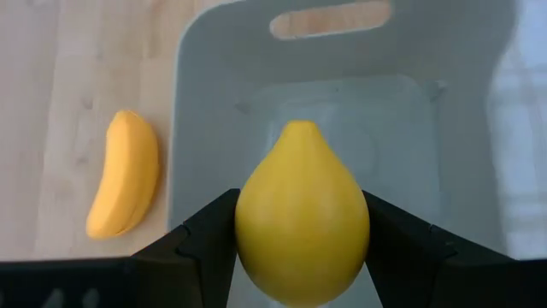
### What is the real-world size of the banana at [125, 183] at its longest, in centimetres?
close to 8.6 cm

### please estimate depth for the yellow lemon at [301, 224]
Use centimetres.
Roughly 7.6 cm from the viewpoint.

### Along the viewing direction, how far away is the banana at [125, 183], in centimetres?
17.9 cm from the camera.

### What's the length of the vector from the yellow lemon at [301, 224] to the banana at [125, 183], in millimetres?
Estimated: 147 mm.

